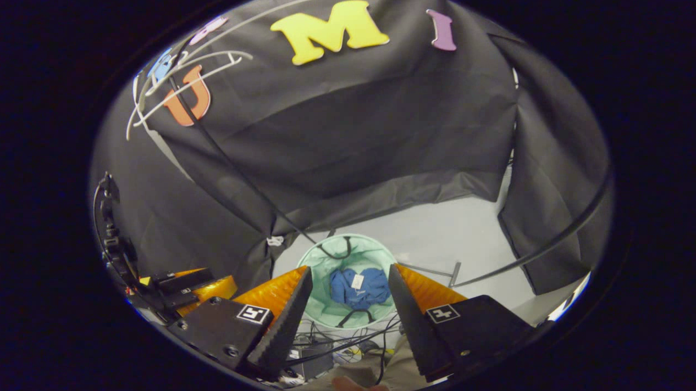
Distance of the spot at pixel (326,185) from the lens? No need to be exact. Say it as you would aloud.
one thousand millimetres
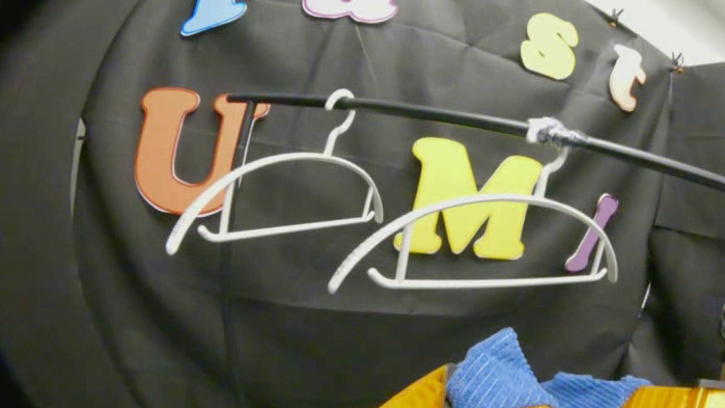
Distance of the black rail at (469,120) from the lens? No need to be exact. Say it as you would aloud.
three hundred three millimetres
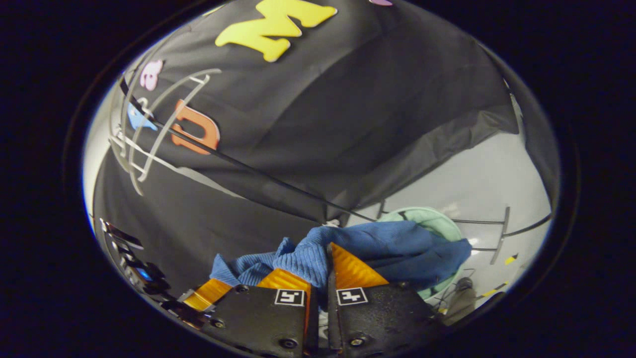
Distance of the spot at pixel (304,286) from the lens? No need to be exact. Say it as you would aloud.
seventy-eight millimetres
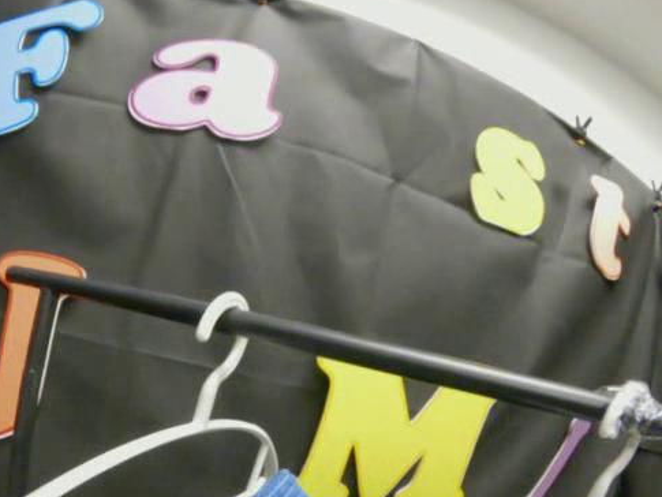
Distance of the black rail at (427,365) from the lens? No need to be exact. Say it as you would aloud.
one hundred ninety-eight millimetres
